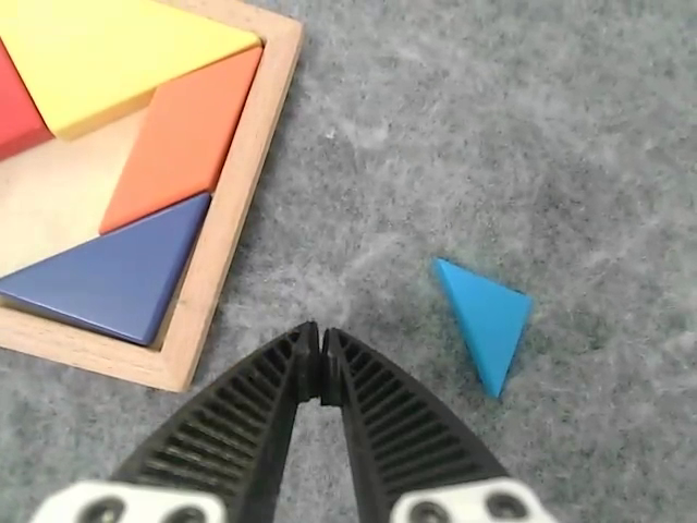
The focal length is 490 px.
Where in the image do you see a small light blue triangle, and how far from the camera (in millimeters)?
(487, 318), 159 millimeters

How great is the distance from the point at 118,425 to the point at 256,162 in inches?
3.49

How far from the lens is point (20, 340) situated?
13.7cm

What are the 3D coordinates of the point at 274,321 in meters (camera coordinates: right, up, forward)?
(-0.027, -0.019, 0.156)

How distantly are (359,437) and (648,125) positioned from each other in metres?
0.163

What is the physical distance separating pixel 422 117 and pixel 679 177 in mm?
98

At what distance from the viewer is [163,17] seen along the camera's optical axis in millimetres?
152

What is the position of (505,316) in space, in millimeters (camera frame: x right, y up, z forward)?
(48, -18, 160)

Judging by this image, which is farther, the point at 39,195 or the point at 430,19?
the point at 430,19

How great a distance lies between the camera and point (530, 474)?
16.1cm

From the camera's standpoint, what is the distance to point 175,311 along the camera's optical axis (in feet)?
0.470

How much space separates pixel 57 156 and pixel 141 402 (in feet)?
0.259

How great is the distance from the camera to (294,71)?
162 mm

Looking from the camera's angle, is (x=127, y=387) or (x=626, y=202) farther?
(x=626, y=202)

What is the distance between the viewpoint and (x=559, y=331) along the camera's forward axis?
0.168m

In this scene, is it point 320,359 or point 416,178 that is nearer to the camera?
point 320,359

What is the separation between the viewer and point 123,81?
0.485 ft

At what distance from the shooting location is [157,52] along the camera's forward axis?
15.0cm
